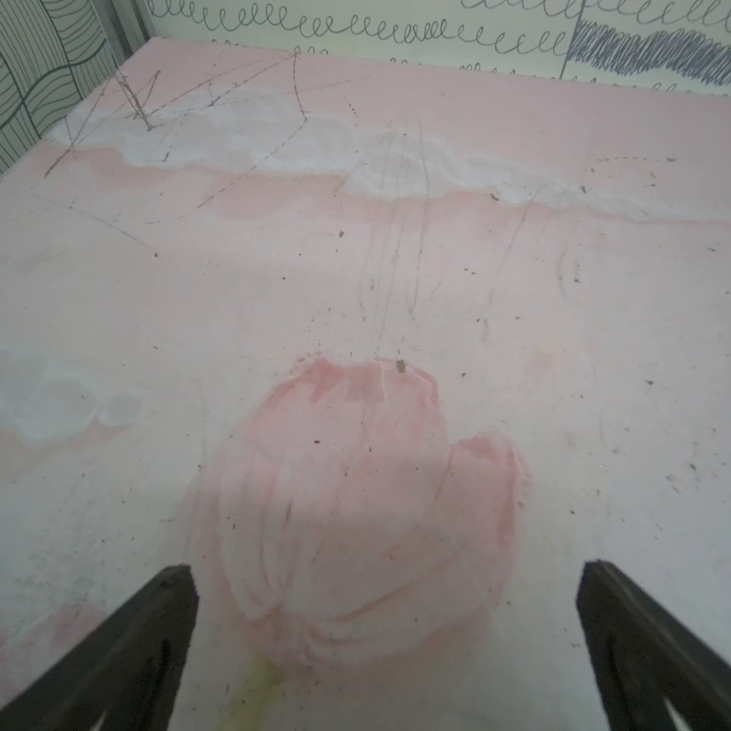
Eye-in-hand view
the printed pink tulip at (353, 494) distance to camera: 15.0 cm
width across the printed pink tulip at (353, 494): 10.2 cm
